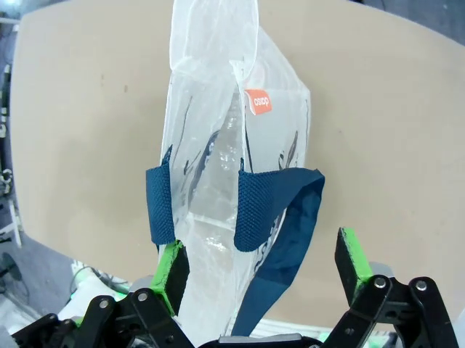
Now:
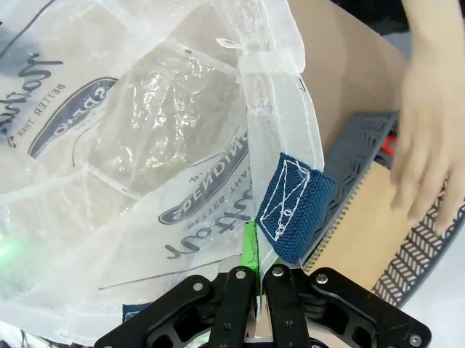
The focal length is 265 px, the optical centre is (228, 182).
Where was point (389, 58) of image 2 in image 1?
[428, 49]
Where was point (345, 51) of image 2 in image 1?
[389, 57]
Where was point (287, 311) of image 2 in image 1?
on the gripper
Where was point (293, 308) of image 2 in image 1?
on the gripper
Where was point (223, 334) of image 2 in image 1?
on the gripper
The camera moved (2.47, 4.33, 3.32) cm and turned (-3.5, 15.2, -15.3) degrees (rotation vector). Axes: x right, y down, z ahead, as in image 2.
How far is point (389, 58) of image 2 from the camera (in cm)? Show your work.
Same point in image 1: (428, 49)
Lens distortion: too large to triangulate
Estimated depth ≈ 32.8 cm
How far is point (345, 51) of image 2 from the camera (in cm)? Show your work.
Same point in image 1: (389, 57)
Lens distortion: too large to triangulate
Estimated depth ≈ 33.4 cm
